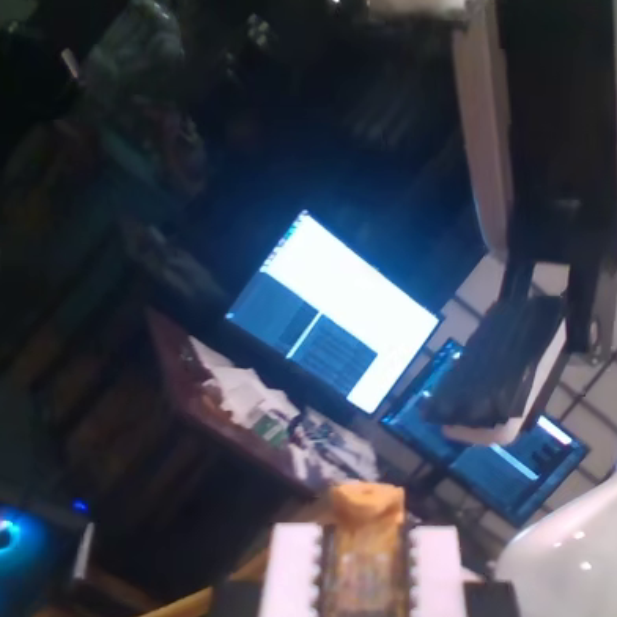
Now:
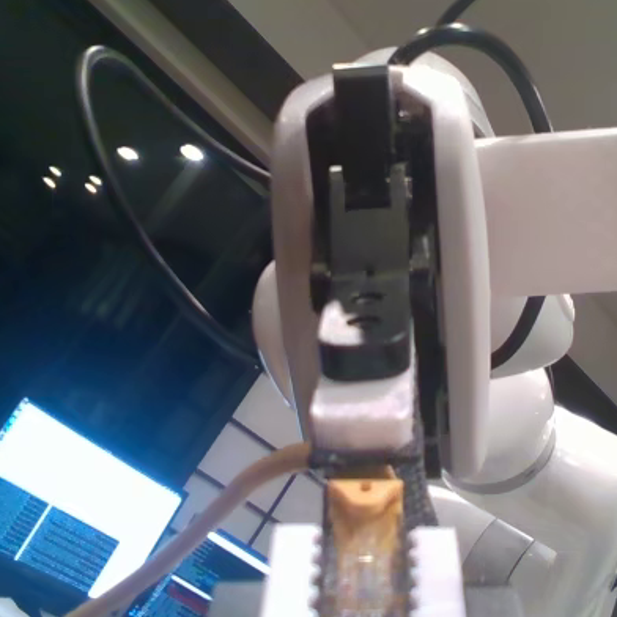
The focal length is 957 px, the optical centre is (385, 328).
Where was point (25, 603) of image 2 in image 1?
[295, 398]
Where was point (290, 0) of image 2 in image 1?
out of view
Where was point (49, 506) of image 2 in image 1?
[319, 313]
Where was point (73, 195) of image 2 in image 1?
[353, 12]
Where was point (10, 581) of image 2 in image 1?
[283, 377]
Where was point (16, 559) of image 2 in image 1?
[288, 357]
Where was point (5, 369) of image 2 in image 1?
[285, 182]
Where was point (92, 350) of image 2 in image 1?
[363, 169]
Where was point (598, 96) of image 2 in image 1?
out of view
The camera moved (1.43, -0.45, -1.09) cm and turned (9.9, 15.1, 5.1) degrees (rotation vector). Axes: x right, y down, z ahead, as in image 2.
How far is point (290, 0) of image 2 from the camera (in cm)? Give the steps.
Match in image 1: out of view, so can't triangulate
Depth ≈ 269.4 cm
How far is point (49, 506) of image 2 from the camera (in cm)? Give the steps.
Match in image 1: (319, 313)
Lens distortion: small
With the camera's turn undone = (319, 313) rotated by (-9.9, -15.1, -5.1) degrees = (58, 502)
Parallax in x = 58 − 49 = 9 px, too small to triangulate
Depth ≈ 218.6 cm
